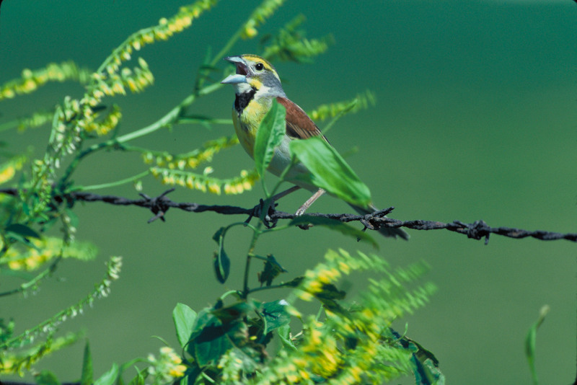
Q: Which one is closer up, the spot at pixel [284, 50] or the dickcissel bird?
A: the spot at pixel [284, 50]
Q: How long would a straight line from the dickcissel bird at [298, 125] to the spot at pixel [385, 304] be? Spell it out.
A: thirty centimetres
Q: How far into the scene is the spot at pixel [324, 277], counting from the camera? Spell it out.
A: twenty centimetres
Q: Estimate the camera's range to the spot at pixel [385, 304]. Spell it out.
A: nineteen centimetres
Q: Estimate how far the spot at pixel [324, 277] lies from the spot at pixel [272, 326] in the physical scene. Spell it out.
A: three centimetres
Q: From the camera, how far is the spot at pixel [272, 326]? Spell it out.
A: twenty-two centimetres
